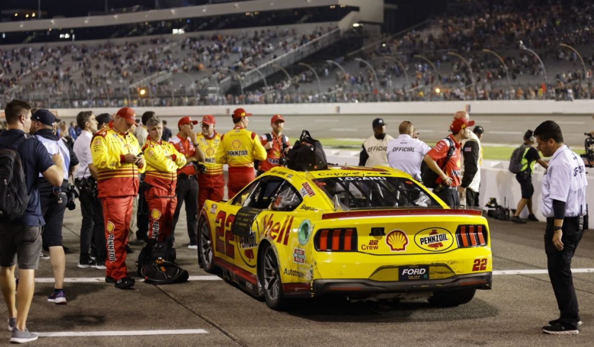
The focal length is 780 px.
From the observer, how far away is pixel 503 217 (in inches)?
561

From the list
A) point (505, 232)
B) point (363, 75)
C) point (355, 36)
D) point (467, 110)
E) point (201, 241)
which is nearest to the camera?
point (201, 241)

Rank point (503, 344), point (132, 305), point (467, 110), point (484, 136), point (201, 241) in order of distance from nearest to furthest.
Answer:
1. point (503, 344)
2. point (132, 305)
3. point (201, 241)
4. point (484, 136)
5. point (467, 110)

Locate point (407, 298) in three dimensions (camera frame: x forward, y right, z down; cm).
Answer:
(663, 94, 107)

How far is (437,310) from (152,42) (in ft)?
235

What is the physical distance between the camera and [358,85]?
49.0 m

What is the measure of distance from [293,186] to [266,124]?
3683 centimetres

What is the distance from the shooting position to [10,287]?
5881mm

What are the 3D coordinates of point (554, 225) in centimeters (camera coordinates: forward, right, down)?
(616, 203, 41)

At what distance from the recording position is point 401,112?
42.7 metres

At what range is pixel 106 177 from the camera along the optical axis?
807cm

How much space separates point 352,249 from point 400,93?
38.7 meters

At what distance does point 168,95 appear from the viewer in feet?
179

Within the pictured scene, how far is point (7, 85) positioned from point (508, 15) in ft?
149

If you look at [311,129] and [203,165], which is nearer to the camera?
[203,165]

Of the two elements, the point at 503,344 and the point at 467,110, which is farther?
the point at 467,110

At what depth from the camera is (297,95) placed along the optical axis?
163 feet

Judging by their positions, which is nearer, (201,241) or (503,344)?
(503,344)

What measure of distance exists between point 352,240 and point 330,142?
2753cm

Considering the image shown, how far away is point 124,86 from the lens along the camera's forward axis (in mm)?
63879

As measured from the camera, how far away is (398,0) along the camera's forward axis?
74.6 m

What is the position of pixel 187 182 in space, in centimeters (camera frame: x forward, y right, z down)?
(1053, -149, 13)

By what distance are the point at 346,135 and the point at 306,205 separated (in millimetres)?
29927
